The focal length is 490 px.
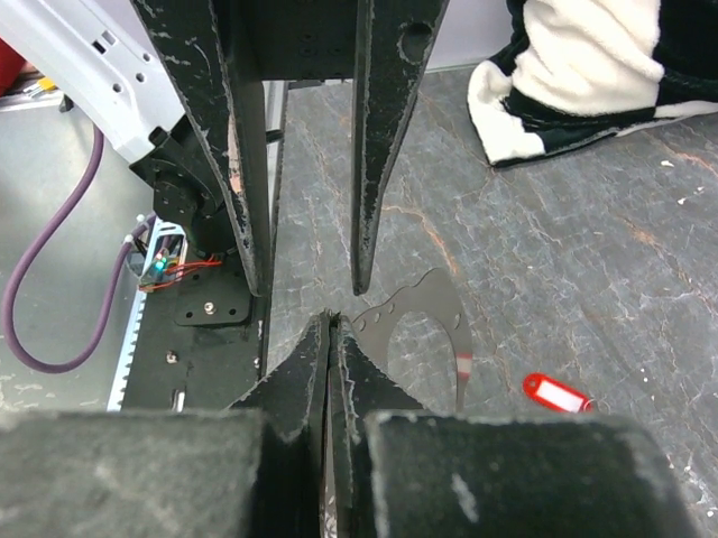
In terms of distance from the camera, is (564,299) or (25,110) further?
(25,110)

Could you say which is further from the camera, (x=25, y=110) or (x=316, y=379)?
(x=25, y=110)

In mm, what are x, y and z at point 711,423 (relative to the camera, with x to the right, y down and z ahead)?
(245, 107, 346)

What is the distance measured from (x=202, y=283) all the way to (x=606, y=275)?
0.35 meters

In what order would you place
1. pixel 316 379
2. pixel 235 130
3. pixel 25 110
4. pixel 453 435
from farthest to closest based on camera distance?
pixel 25 110, pixel 235 130, pixel 316 379, pixel 453 435

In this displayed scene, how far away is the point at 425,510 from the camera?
2.9 centimetres

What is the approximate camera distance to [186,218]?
38.6 cm

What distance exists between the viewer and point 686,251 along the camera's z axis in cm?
42.2

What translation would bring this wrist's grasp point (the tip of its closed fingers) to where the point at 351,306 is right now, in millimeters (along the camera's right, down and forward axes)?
(2, 15, 274)

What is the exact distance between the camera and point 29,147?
58.7 centimetres

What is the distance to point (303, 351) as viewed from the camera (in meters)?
0.11

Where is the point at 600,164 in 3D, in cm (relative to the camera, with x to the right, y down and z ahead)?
(23.5, -10.2, 48.3)

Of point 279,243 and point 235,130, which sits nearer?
point 235,130

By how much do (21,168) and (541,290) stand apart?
598 mm

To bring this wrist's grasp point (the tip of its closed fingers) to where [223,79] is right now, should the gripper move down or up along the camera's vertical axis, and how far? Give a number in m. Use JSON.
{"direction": "up", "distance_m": 0.064}

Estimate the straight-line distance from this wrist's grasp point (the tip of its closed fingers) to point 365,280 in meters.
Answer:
0.02

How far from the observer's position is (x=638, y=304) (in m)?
0.40

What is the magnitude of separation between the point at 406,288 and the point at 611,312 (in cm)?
16.5

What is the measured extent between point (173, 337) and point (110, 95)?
0.20 metres

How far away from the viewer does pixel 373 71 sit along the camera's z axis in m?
0.12

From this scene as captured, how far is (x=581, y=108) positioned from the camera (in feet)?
1.55

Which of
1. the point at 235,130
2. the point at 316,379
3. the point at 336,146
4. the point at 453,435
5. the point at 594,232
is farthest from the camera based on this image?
the point at 336,146

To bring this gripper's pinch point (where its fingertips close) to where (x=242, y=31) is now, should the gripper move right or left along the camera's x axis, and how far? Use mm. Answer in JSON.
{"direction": "left", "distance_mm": 24}

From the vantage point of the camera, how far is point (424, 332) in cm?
40.4

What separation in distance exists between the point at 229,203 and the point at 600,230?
394 millimetres

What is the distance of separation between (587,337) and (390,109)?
1.071 feet

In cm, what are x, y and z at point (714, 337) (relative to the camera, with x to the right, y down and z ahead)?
(26.9, 5.2, 37.9)
